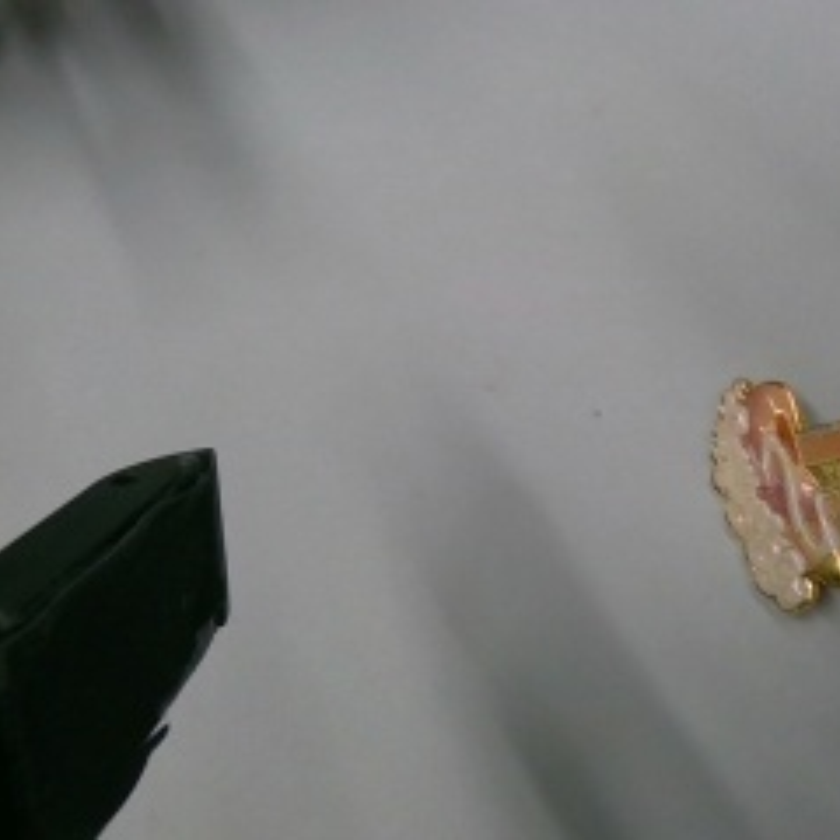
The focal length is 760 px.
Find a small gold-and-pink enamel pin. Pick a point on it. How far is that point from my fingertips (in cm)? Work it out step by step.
Where the fingertips would meet: pixel (566, 464), depth ≈ 11.2 cm
Small gold-and-pink enamel pin: pixel (813, 481), depth ≈ 11.7 cm
Ahead = object depth - fingertip depth = 11.7 - 11.2 = 0.5 cm
Right of the fingertips ≈ 3.9 cm
Down from the fingertips ≈ 0.3 cm
Total distance = √(ahead² + right² + down²) = √(0.5² + 3.9² + 0.3²) = 3.9 cm
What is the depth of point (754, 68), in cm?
16.1
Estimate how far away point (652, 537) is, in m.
0.129
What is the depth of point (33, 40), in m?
0.262
